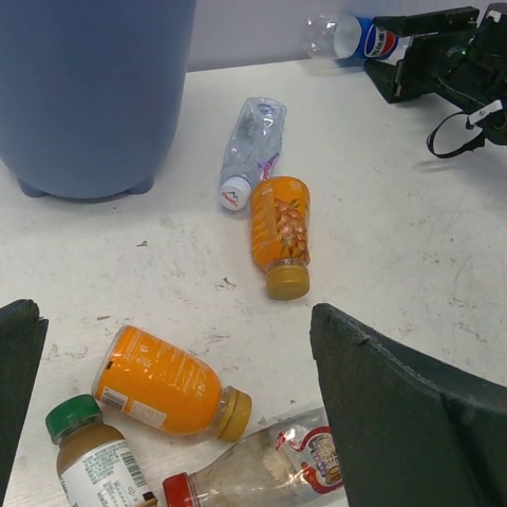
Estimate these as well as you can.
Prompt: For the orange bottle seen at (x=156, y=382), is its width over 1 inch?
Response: yes

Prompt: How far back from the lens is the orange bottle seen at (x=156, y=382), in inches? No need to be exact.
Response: 13 inches, roughly.

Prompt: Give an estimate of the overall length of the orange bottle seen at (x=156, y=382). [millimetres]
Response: close to 118 millimetres

